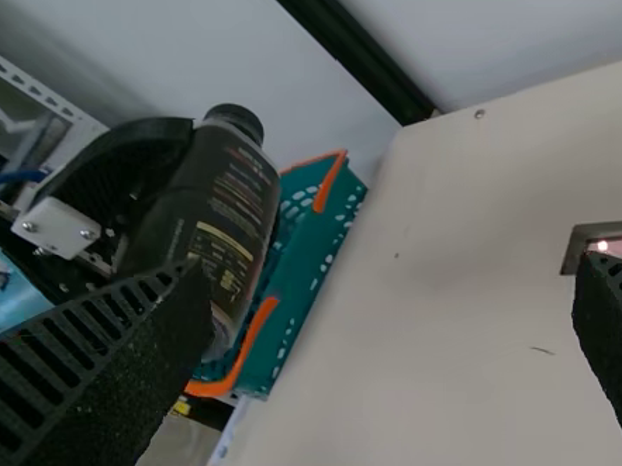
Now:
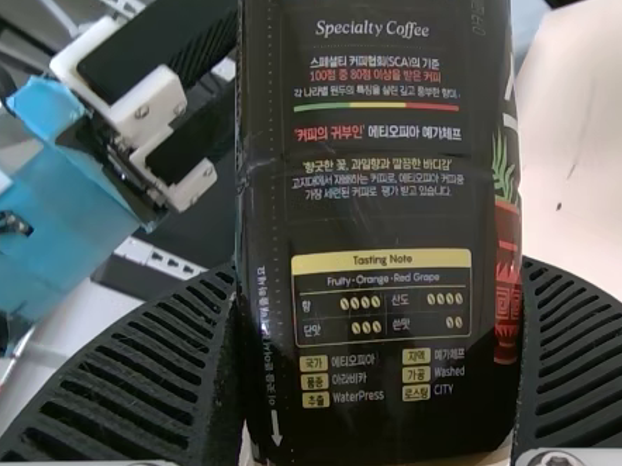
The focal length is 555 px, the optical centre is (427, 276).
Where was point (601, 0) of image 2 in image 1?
[431, 122]
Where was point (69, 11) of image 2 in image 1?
[9, 109]
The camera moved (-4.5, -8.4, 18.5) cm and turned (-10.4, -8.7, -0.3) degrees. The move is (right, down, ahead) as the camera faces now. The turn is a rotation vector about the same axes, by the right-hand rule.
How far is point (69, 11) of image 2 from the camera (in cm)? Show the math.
In image 1: (9, 109)
Lens distortion: too large to triangulate
Depth by eye ≈ 94.3 cm
